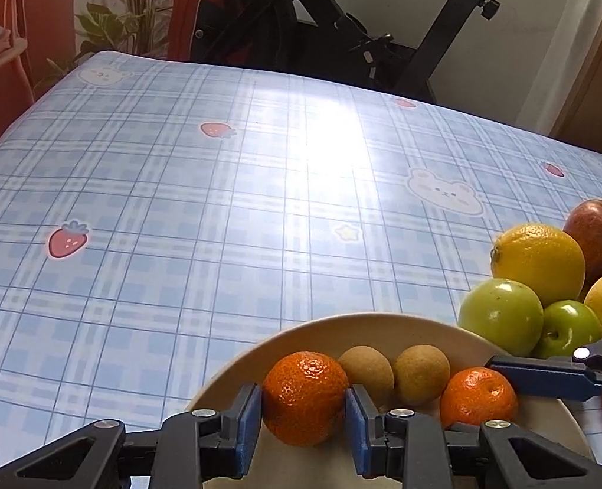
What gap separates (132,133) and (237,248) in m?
0.152

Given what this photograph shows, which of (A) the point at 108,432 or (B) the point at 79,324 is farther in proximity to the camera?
(B) the point at 79,324

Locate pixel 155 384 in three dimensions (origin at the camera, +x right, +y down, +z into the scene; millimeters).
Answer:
(-65, 62, 183)

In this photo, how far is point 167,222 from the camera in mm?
259

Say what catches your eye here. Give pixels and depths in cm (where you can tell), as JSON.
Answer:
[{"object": "blue plaid cloth", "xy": [192, 196], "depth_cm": 28.1}, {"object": "exercise bike", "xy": [334, 12]}, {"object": "beige plate", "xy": [357, 329], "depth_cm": 19.5}]

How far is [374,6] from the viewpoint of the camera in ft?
3.848

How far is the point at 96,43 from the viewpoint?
76.0 cm

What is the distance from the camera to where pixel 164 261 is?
236 millimetres

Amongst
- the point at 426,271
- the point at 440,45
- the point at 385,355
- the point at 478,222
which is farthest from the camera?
the point at 440,45

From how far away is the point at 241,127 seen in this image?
1.168 feet

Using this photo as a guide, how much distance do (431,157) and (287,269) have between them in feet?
0.657

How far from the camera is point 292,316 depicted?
22.5cm

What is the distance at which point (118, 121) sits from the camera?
338 mm

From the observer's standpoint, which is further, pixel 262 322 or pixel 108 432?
pixel 262 322

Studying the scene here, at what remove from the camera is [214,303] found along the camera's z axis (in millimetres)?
222

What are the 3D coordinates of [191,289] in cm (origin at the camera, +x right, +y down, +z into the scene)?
(-5.7, 2.3, 22.6)

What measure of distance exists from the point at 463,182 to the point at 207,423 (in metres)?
0.316

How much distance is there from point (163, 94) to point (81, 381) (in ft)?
0.962
